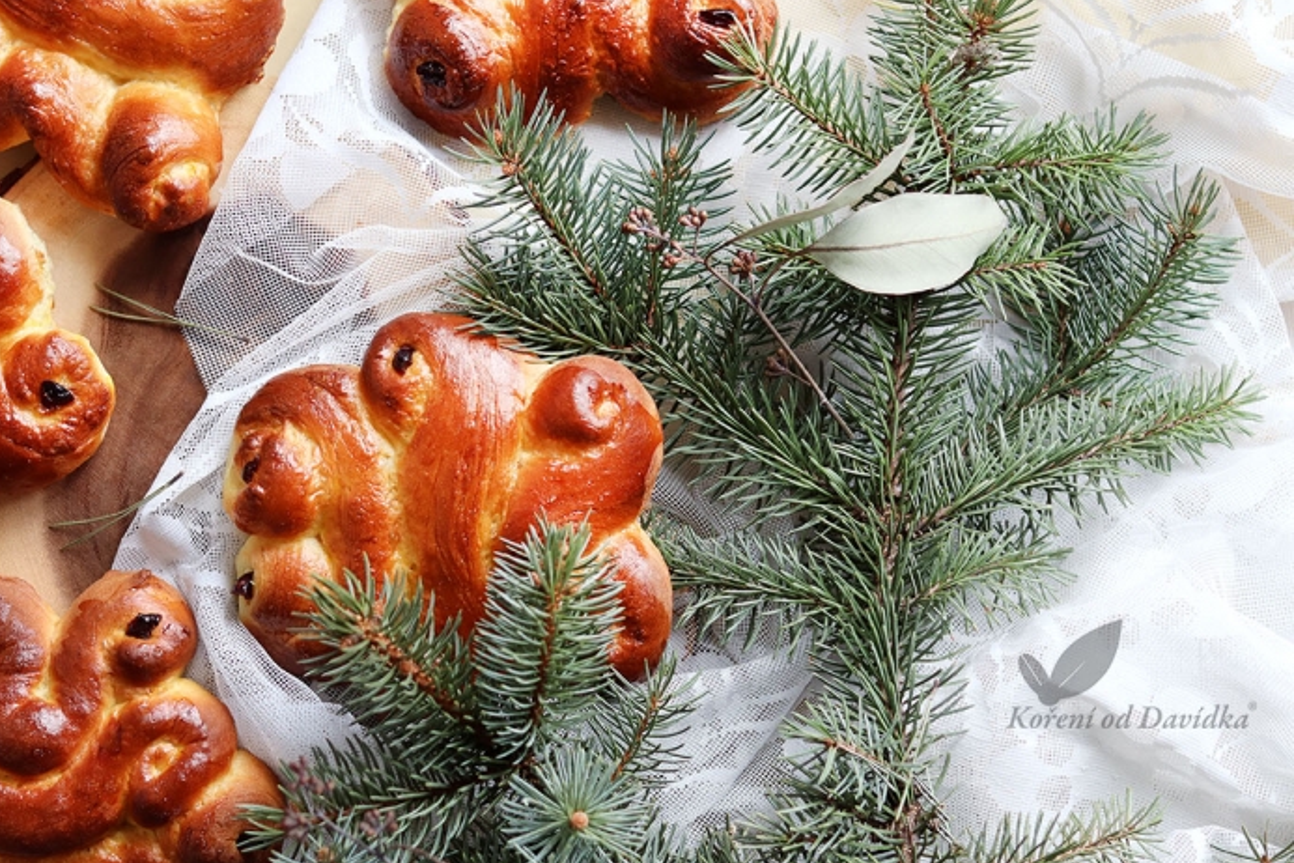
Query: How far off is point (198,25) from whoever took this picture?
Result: 0.531 metres.
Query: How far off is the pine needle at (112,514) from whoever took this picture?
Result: 0.545 metres.
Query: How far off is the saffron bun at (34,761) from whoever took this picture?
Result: 0.506 metres.
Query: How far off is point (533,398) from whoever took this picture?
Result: 0.492 metres.
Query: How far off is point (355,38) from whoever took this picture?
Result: 0.550 metres.
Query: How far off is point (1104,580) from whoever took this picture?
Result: 0.501 metres.
